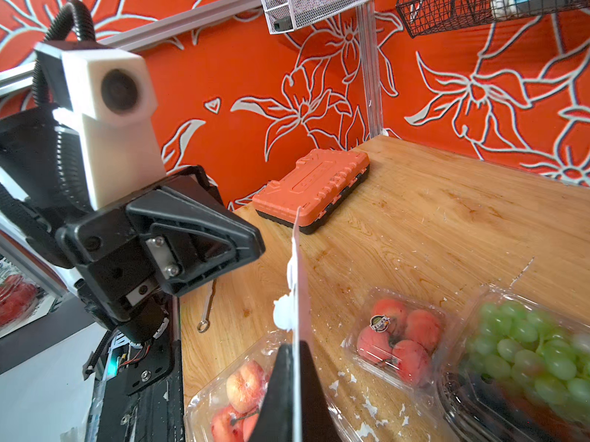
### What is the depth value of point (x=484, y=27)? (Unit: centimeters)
47.6 centimetres.

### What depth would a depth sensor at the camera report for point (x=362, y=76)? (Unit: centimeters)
78.4 centimetres.

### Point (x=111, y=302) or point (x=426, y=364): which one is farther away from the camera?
Point (x=426, y=364).

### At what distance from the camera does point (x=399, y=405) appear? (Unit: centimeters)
27.6 centimetres.

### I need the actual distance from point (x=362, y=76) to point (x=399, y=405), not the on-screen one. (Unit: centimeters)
80.8 centimetres.

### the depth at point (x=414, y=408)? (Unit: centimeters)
27.2 centimetres.

